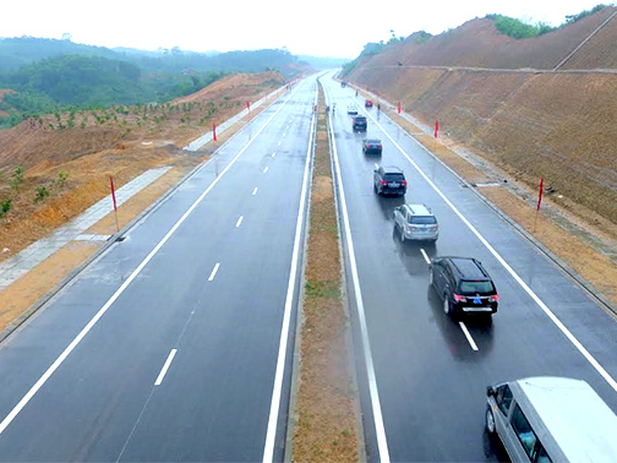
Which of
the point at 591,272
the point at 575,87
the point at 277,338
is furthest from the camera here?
the point at 575,87

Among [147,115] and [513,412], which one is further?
[147,115]

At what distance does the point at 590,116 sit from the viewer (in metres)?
34.3

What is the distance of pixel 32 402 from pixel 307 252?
1126 centimetres

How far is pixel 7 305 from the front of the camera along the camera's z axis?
1742 centimetres

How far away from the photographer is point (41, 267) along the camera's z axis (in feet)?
67.4

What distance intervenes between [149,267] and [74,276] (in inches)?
102

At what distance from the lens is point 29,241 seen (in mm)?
23315

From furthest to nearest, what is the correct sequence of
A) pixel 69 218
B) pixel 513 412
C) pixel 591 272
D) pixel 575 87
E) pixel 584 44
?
pixel 584 44, pixel 575 87, pixel 69 218, pixel 591 272, pixel 513 412

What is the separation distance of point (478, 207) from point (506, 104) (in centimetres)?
2521

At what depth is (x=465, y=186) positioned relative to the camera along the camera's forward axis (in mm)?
32798

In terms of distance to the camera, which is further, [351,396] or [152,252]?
[152,252]

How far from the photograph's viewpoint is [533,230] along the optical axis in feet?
78.9

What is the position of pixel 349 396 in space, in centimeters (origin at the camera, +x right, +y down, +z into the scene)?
(95, 380, 1228)

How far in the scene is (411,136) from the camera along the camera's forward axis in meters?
53.3

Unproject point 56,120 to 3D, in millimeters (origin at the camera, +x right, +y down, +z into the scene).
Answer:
(-30231, -13355, 66242)

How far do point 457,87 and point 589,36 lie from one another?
1838 centimetres

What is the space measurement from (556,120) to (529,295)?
25084 mm

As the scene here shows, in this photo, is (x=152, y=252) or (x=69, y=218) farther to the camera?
(x=69, y=218)

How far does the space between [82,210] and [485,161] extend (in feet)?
93.2

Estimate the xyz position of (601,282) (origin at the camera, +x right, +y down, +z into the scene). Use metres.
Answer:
(10.41, 1.81, 18.40)

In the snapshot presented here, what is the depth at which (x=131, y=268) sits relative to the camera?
66.9ft

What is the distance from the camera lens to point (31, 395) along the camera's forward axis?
12833 mm
